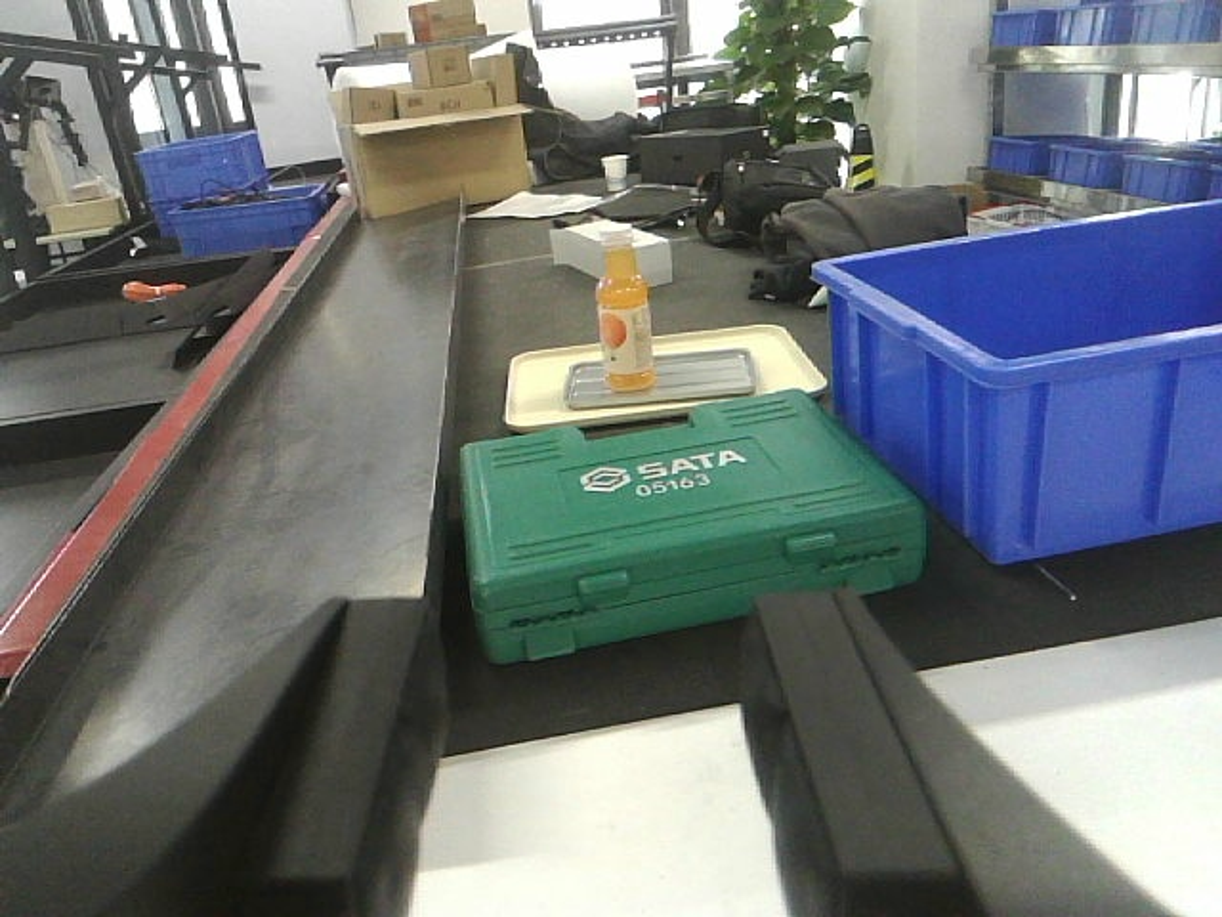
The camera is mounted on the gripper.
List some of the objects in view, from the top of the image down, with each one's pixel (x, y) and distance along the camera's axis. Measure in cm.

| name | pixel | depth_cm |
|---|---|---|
| cardboard box | [447, 65] | 249.7 |
| cardboard box | [499, 69] | 252.0 |
| cardboard box | [478, 94] | 253.0 |
| cardboard box | [350, 106] | 247.0 |
| black case | [676, 157] | 241.1 |
| cardboard box | [403, 165] | 248.1 |
| white paper cup | [615, 167] | 254.2 |
| small blue plastic crate | [283, 216] | 281.0 |
| white box | [579, 247] | 171.7 |
| orange handled tool | [136, 291] | 239.2 |
| orange juice bottle | [621, 293] | 110.2 |
| large blue plastic bin | [1056, 388] | 66.8 |
| beige plastic tray | [535, 396] | 116.5 |
| green tool case | [575, 541] | 69.9 |

